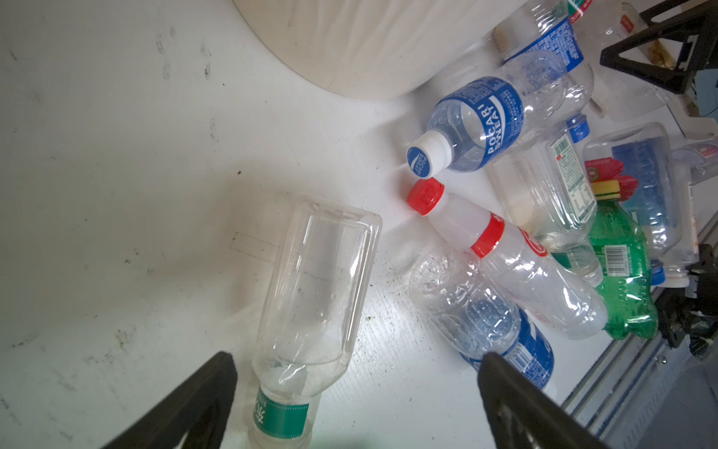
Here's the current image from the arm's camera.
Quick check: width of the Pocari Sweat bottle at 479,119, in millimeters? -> 57 millimeters
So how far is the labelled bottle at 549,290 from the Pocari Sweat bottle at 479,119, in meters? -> 0.148 meters
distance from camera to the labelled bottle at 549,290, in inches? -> 8.3 inches
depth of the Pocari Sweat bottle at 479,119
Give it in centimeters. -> 18.2 centimeters
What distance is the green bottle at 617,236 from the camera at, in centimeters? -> 26.4 centimeters
